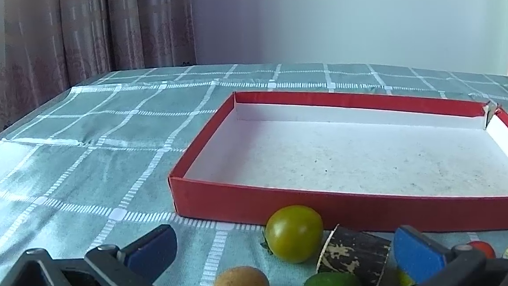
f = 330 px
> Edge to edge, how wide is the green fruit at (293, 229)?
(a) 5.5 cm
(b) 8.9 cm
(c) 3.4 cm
(c)
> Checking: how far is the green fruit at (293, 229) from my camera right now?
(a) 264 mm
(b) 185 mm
(b)
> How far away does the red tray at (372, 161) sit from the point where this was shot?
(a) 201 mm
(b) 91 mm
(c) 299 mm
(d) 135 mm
(c)
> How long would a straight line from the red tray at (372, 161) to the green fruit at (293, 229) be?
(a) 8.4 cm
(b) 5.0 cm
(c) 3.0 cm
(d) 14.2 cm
(d)
